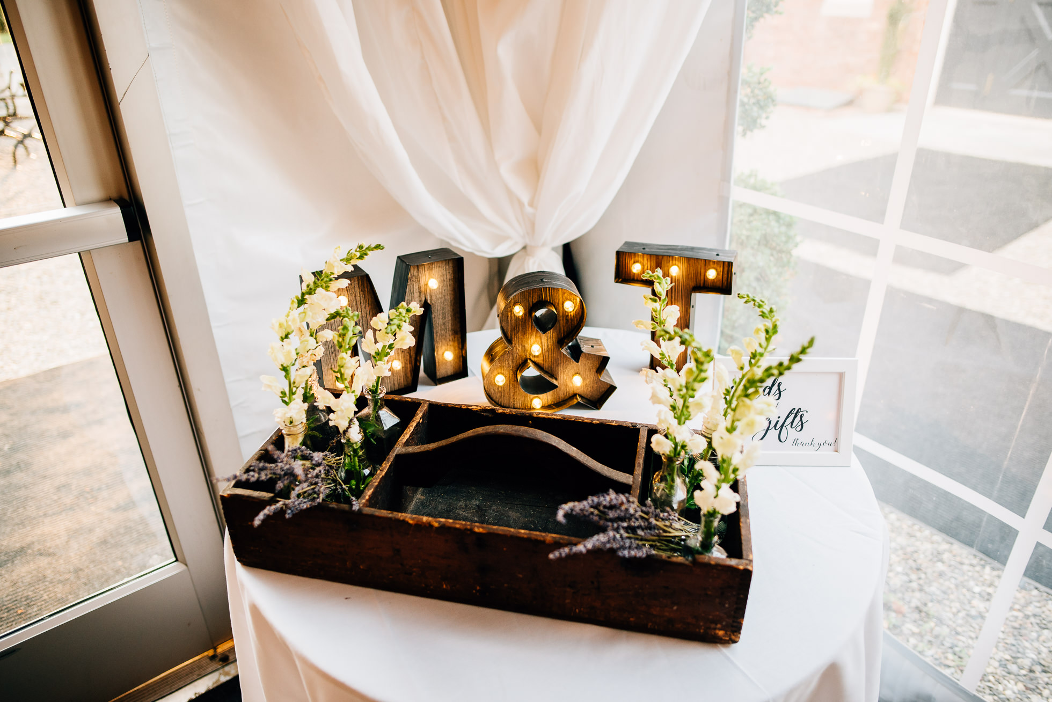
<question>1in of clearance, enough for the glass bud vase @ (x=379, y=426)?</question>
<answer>No.</answer>
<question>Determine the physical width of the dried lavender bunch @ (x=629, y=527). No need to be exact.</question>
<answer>The dried lavender bunch @ (x=629, y=527): about 3in.</answer>
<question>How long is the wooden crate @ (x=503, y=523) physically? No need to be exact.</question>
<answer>It's 25in long.</answer>
